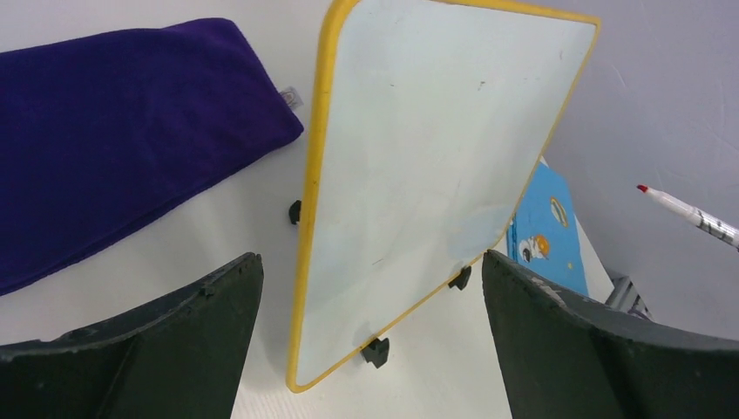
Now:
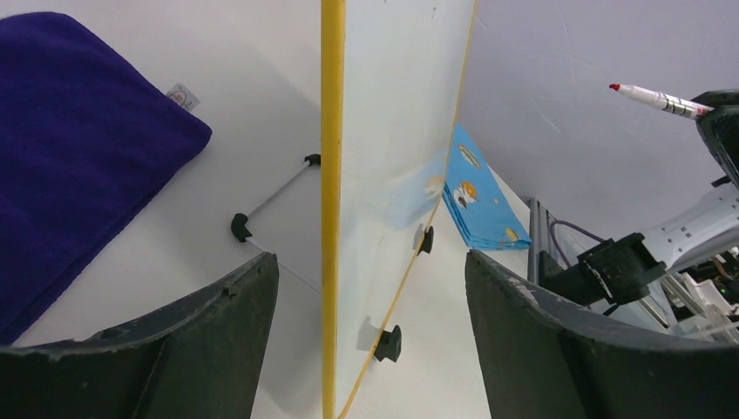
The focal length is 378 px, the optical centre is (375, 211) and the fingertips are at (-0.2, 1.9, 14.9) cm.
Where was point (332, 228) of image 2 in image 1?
[308, 227]
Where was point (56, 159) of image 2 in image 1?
[187, 126]
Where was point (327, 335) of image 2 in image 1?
[294, 316]
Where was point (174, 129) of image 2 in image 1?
[275, 121]
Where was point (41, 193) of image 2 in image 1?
[169, 148]
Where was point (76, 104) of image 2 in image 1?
[214, 89]
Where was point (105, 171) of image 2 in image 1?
[215, 142]
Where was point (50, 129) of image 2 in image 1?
[191, 104]
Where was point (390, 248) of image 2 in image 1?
[401, 265]
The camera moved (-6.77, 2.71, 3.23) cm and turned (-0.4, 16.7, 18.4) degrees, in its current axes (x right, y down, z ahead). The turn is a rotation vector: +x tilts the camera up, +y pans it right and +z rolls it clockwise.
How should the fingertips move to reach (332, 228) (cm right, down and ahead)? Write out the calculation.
Same point in image 1: (308, 227)
Lens distortion: small
Corrected for the turn = (308, 227) rotated by (0.4, -16.7, -18.4) degrees = (196, 267)
Shift in x = 196 − 332 = -136 px
Pixels from centre = 196 − 375 = -179 px
Depth = (focal length × move right − pixels from centre × move ahead) / shift = (378 × (-6.77) − (-179) × 3.23) / (-136) = (-2559.06 − (-578.17)) / (-136) = -1980.89 / (-136) = 14.6 cm
Right of the camera = (x − centre x) × depth / focal length = (332 − 375) × 14.6 / 378 = -1.7 cm
Down from the camera = (y − centre y) × depth / focal length = (228 − 211) × 14.6 / 378 = 0.7 cm
Offset = (right, down, depth) − fingertips = (-1.7, 0.7, 14.6) − (-0.2, 1.9, 14.9) = (-1.5, -1.2, -0.3) cm
Would the fingertips close on that exact spot? maybe
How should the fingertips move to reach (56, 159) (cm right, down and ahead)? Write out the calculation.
Same point in image 1: (187, 126)
Lens distortion: small
Corrected for the turn = (187, 126) rotated by (0.4, -16.7, -18.4) degrees = (-2, 202)
Shift in x = -2 − 56 = -58 px
Pixels from centre = -2 − 375 = -377 px
Depth = (focal length × move right − pixels from centre × move ahead) / shift = (378 × (-6.77) − (-377) × 3.23) / (-58) = (-2559.06 − (-1217.71)) / (-58) = -1341.35 / (-58) = 23.1 cm
Right of the camera ≈ -19.8 cm
Down from the camera ≈ -3.2 cm
Offset = (right, down, depth) − fingertips = (-19.8, -3.2, 23.1) − (-0.2, 1.9, 14.9) = (-19.6, -5.1, 8.2) cm
Would the fingertips close on that exact spot? no
